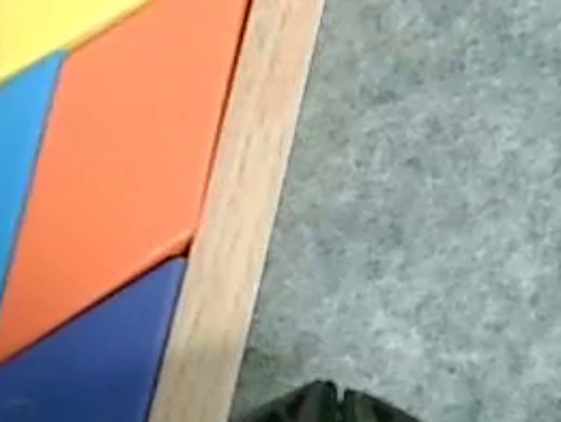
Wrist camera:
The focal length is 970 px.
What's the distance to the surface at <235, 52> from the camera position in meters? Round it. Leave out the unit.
0.15
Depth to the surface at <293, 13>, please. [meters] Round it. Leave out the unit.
0.16
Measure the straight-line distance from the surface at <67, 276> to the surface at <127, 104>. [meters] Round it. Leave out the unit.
0.03
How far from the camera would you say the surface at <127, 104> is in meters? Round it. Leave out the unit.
0.15
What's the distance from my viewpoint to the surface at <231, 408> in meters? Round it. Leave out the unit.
0.14
